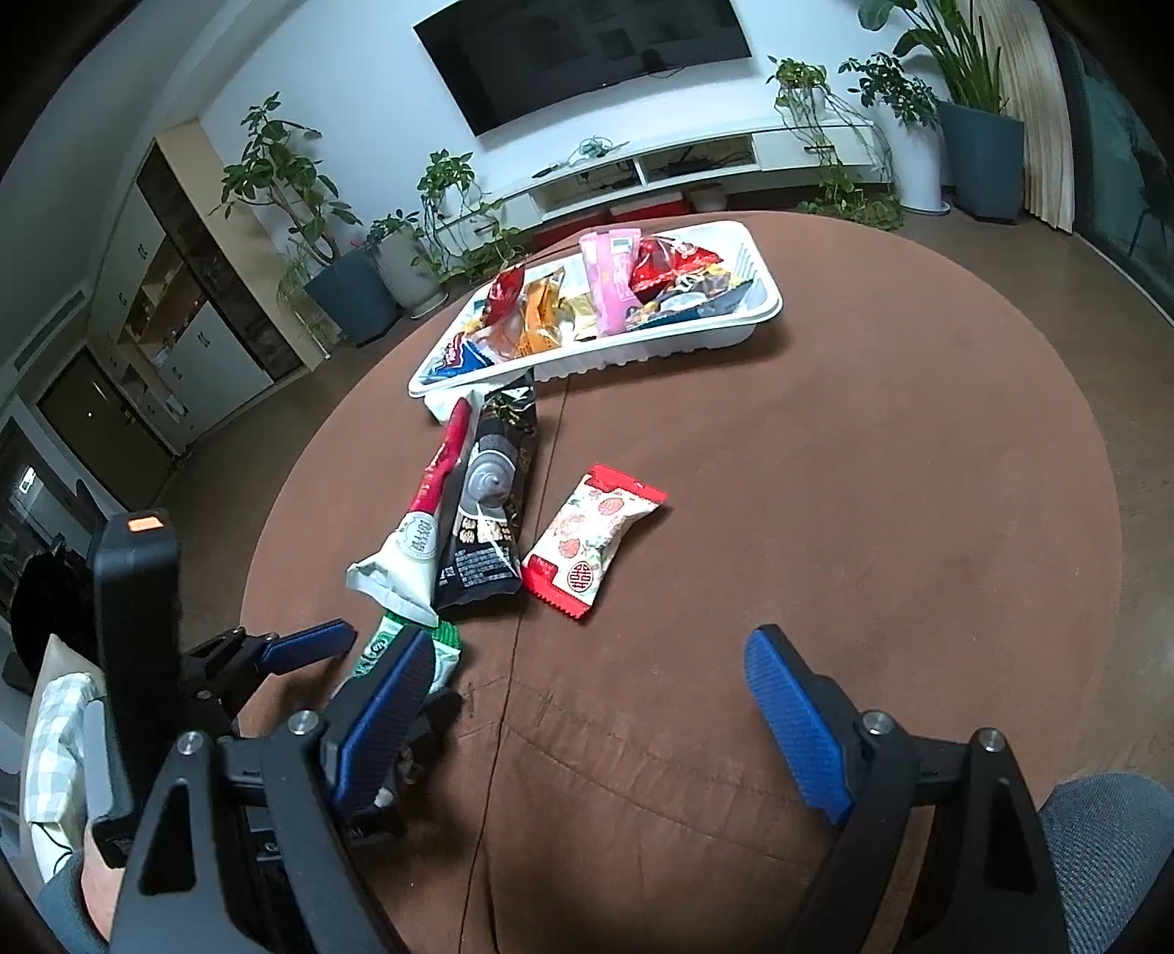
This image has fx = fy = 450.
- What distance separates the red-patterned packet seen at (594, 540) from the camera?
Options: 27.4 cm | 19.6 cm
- 19.6 cm
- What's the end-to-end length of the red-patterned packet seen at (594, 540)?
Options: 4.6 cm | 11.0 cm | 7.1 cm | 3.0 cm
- 7.1 cm
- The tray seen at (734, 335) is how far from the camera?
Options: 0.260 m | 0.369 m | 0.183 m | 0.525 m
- 0.260 m
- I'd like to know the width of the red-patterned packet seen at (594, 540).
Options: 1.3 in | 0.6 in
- 1.3 in
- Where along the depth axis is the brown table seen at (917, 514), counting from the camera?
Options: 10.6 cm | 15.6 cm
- 15.6 cm
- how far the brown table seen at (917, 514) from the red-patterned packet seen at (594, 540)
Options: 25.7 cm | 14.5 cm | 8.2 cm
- 14.5 cm
